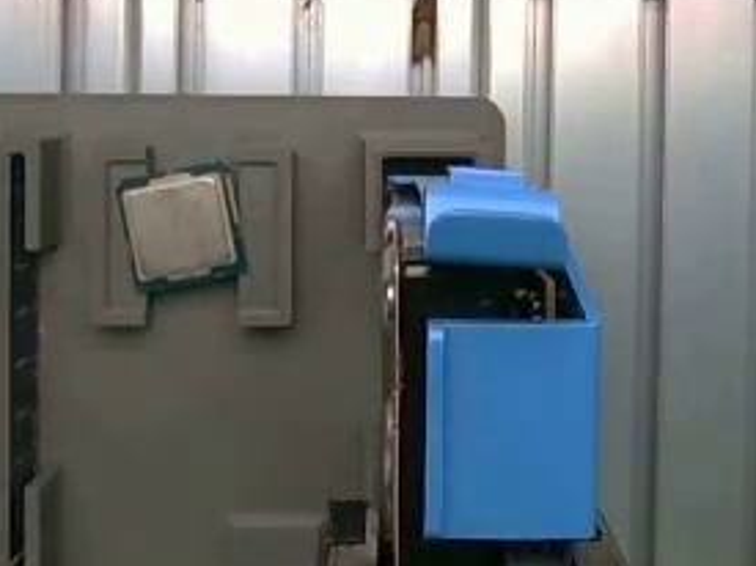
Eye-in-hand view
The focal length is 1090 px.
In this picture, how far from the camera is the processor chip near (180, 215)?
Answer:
It's roughly 35.2 centimeters from the lens.
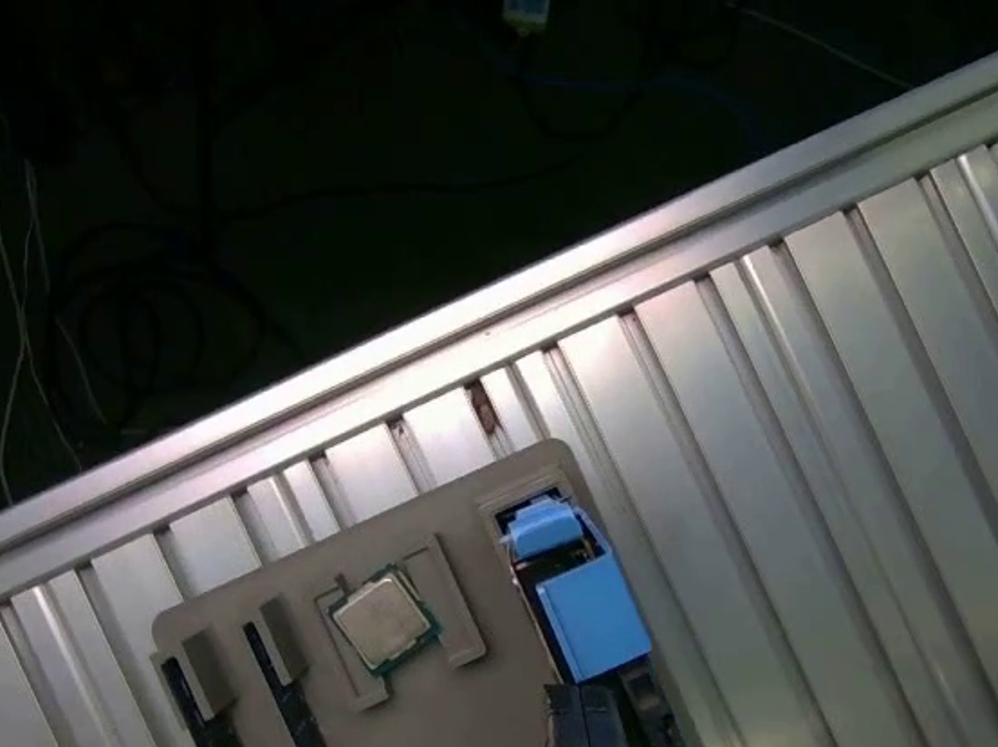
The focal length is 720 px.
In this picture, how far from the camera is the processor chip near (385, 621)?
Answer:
It's roughly 31.1 centimeters from the lens.
